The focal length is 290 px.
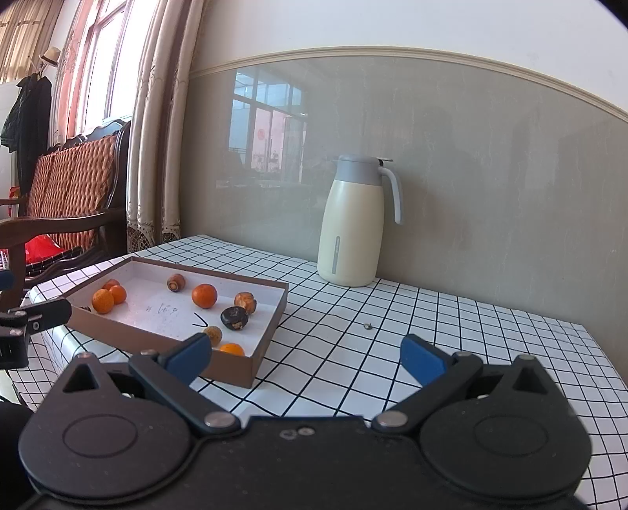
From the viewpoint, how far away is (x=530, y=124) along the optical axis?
453 mm

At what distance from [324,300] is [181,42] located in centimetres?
91.1

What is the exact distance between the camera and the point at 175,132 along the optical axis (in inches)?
30.70

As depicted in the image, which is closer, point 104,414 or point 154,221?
point 104,414

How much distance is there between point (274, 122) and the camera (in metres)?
0.72

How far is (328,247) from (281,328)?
0.764ft

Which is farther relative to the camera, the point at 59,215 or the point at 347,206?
the point at 59,215

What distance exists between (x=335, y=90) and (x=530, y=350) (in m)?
0.71

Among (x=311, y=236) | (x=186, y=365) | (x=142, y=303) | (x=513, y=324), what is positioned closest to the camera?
(x=186, y=365)

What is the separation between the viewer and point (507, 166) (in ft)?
1.67

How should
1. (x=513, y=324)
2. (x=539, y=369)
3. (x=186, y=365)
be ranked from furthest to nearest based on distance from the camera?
(x=513, y=324) > (x=186, y=365) > (x=539, y=369)

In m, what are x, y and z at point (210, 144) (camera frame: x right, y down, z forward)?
(-0.304, -0.385, 0.825)

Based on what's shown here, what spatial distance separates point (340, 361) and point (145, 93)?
0.94 m

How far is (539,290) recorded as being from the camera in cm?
53.2

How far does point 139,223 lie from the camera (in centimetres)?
81.9

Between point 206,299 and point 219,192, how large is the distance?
1.642 ft

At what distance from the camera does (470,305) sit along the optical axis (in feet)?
1.89

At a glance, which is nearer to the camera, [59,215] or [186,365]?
[186,365]

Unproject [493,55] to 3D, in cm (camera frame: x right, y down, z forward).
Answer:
(43.7, -49.7, 44.3)

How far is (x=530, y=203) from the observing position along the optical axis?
0.50 m

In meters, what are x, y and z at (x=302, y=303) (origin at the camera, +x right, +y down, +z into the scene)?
(-0.010, 0.066, 0.534)

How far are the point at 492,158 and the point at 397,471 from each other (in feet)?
2.22

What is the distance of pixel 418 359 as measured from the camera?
0.377 feet
